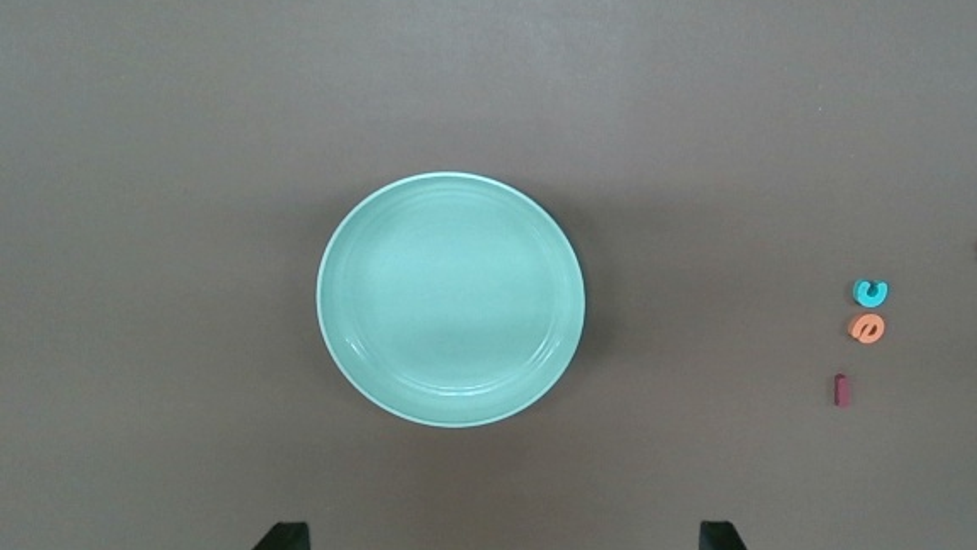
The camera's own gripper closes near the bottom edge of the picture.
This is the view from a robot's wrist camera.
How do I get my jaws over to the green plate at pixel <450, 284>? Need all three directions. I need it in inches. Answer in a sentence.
In gripper coordinates, the offset from the fingertips to the green plate at pixel <450, 284> is 2.6in to the left, 1.4in up and 13.6in forward.
